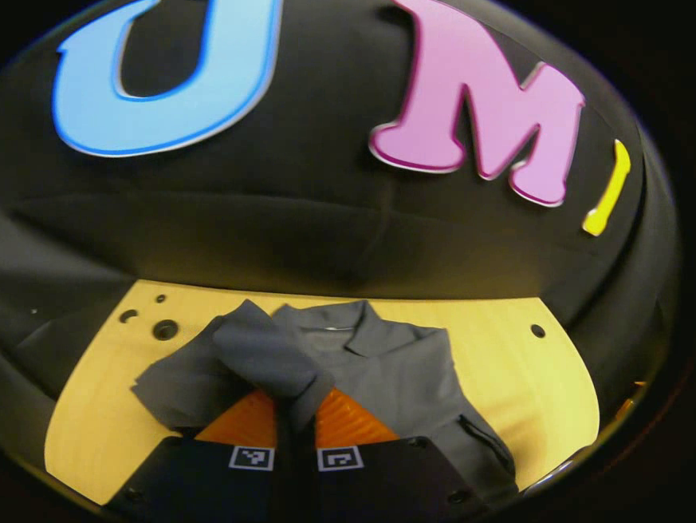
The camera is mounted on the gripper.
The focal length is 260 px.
Tell me the distance from the viewpoint to point (468, 265). 439 millimeters
In three-dimensional space, how far apart are point (249, 271) and point (158, 95)? 330 millimeters
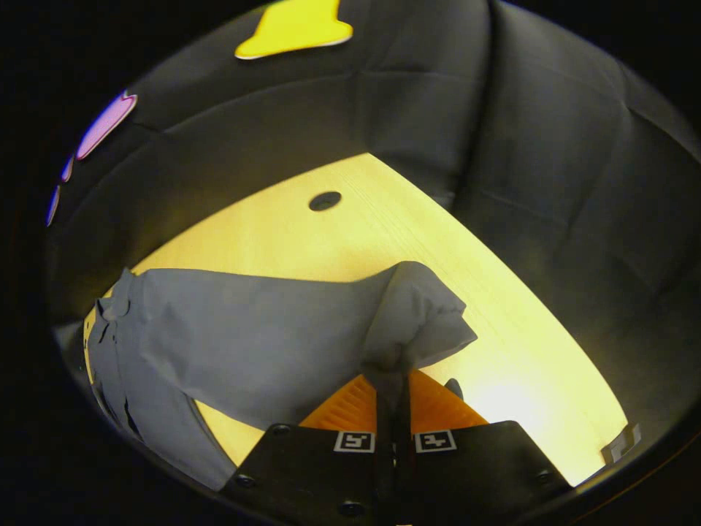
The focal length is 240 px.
Tell me the distance from the viewpoint to point (532, 315). 165 millimeters
In three-dimensional space, how far apart are point (424, 126) and point (376, 393)? 517 millimeters
